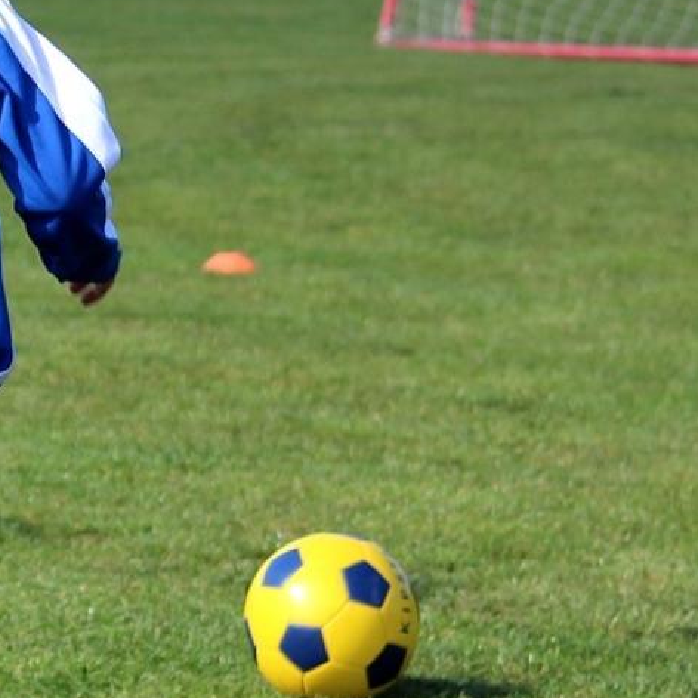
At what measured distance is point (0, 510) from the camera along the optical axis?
43.0ft

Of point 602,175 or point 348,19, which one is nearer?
point 602,175

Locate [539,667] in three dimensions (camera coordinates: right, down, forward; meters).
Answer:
(0.41, 0.69, 10.61)

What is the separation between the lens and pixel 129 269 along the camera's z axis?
20826 millimetres

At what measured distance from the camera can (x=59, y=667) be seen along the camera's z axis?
33.8ft

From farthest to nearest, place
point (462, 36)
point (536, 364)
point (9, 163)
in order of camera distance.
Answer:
point (462, 36) → point (536, 364) → point (9, 163)

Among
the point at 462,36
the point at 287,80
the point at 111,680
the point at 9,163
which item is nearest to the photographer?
the point at 9,163

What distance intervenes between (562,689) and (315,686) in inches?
24.8

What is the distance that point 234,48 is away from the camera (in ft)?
123

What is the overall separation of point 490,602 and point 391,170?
582 inches

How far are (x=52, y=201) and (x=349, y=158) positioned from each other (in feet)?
66.9

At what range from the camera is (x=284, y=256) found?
21.6m

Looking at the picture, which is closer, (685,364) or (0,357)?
(0,357)

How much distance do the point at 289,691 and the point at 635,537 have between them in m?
3.07

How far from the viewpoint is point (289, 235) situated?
22.6 m

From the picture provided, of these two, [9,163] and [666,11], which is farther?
[666,11]

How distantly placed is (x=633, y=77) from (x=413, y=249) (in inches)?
588

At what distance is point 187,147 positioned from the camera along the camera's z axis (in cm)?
2740

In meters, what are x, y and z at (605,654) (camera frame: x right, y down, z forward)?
(0.57, 0.68, 10.83)

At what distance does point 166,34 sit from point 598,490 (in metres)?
25.2

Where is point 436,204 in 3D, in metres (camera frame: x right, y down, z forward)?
(0.44, -0.72, 24.53)

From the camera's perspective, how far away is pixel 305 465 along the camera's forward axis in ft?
46.7

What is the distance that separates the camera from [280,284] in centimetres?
2024
